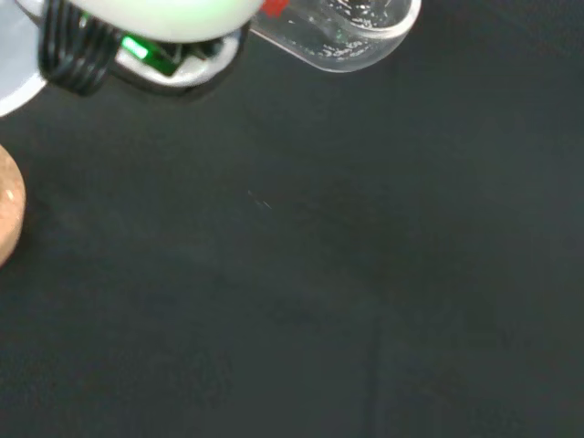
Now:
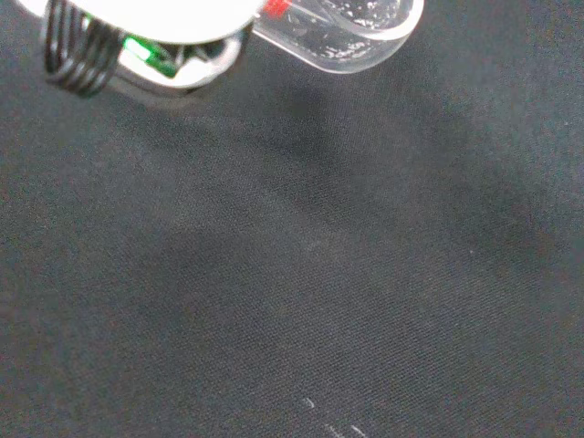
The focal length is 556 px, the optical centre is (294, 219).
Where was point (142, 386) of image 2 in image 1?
[193, 176]
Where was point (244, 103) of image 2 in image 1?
[224, 82]
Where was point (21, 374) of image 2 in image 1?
[152, 166]
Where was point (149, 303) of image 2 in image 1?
[193, 150]
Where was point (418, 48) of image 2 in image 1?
[295, 68]
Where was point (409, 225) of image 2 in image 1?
[290, 137]
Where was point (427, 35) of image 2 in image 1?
[300, 62]
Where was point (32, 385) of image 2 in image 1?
[156, 170]
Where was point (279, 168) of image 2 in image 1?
[239, 109]
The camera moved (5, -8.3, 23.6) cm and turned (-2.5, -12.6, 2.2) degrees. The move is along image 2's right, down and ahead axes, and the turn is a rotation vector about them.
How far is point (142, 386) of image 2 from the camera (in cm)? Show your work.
Same point in image 1: (193, 176)
Lens distortion: small
Without the rotation = (193, 176) rotated by (2.5, 12.6, -2.2) degrees = (314, 154)
Shift in y = 154 − 386 = -232 px
Pixels from centre = 154 − 219 = -65 px
Depth = (focal length × move down − pixels from centre × move ahead) ÷ shift = (556 × (-8.3) − (-65) × 23.6) ÷ (-232) = (-4614.8 − (-1534)) ÷ (-232) = -3080.8 ÷ (-232) = 13.3 cm
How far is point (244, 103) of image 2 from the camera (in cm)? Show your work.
Same point in image 1: (224, 82)
Lens distortion: small
Without the rotation = (224, 82) rotated by (2.5, 12.6, -2.2) degrees = (341, 57)
Shift in x = 341 − 244 = 97 px
Pixels from centre = 341 − 294 = 47 px
Depth = (focal length × move right − pixels from centre × move ahead) ÷ shift = (556 × 5 − 47 × 23.6) ÷ 97 = (2780 − 1109.2) ÷ 97 = 1670.8 ÷ 97 = 17.2 cm
